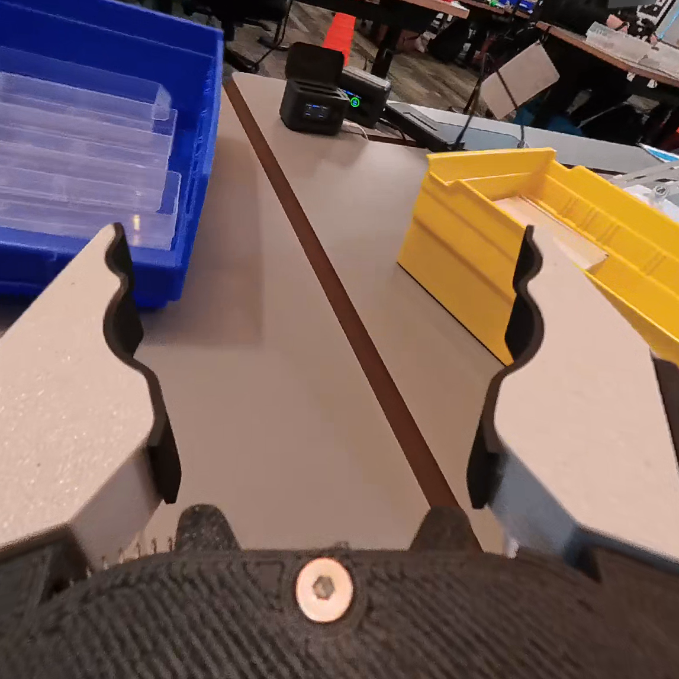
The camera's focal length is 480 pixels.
Operator: how far is the yellow bin located at x=678, y=280 from the grey table located at x=278, y=366 in real life
Tell me briefly.
Robot: The distance is about 0.373 m.
Operator: How far off is the spot at x=459, y=388 from the spot at x=383, y=507? Tell me briefly.
Robot: Looks like 0.113 m.
Operator: How far does the camera sit from the grey table located at x=278, y=366? Tell me briefly.
Robot: It's about 0.295 m away.
Operator: Say which is nearer to the lens: the yellow bin located at x=678, y=280 or the spot at x=100, y=261. Tell me briefly.
Robot: Going with the spot at x=100, y=261.
Operator: Measured from the camera, is the spot at x=459, y=388 farther than the spot at x=516, y=369?
Robot: yes
Operator: What is the depth value of the spot at x=551, y=557? Tell me briefly.
Robot: I'd estimate 0.070 m.
